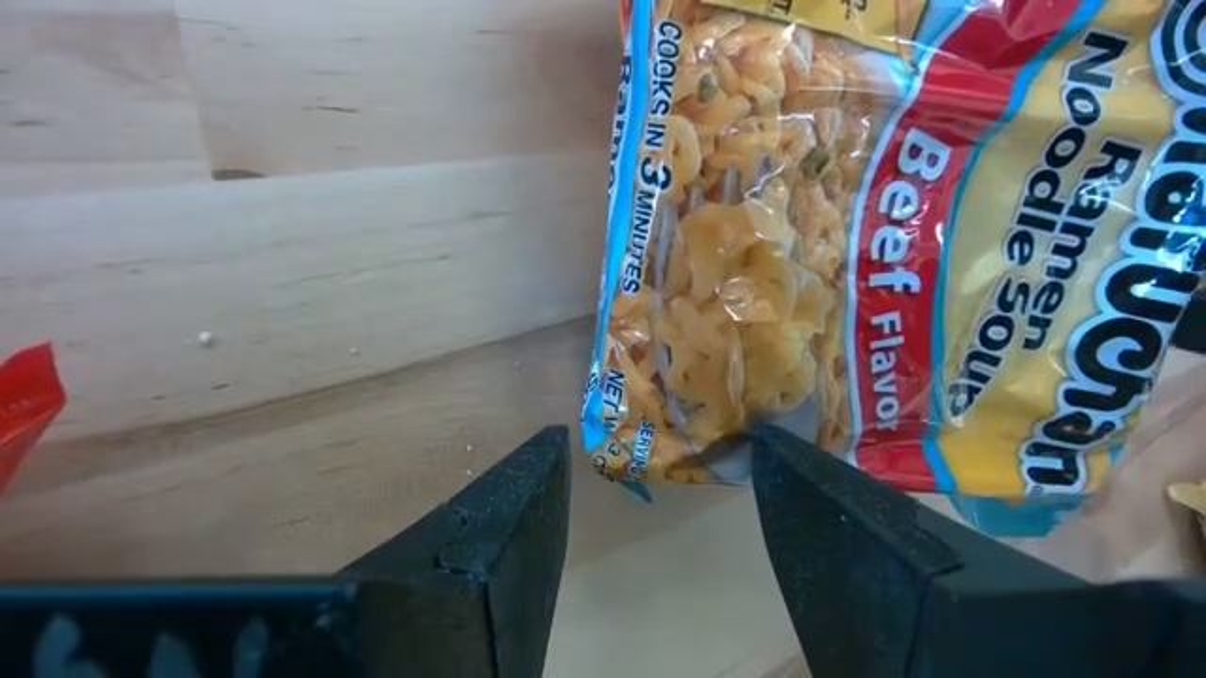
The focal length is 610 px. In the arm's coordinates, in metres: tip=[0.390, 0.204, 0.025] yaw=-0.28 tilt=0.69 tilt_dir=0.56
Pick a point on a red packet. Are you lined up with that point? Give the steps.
Red packet: at (31, 388)
Where the gripper would land if it went straight down: (664, 451)
Gap right in the image ≈ -0.089 m
Gap up in the image ≈ 0.008 m
Image right, in the arm's axes = (cos(yaw), sin(yaw)) = (cos(-0.28), sin(-0.28)) = (0.961, -0.276)
Image up, in the arm's axes = (-sin(yaw), cos(yaw)) = (0.276, 0.961)
Move = gap right × image right + gap up × image up = -0.089 × (0.961, -0.276) + 0.008 × (0.276, 0.961) = (-0.083, 0.032) m
Goal = tip + move = (0.390, 0.204) + (-0.083, 0.032) = (0.307, 0.236) m
Distance to move = √((-0.083)² + 0.032²) = 0.089 m
Lined up (within 0.02 m)? 0.089 ≥ 0.02, so no
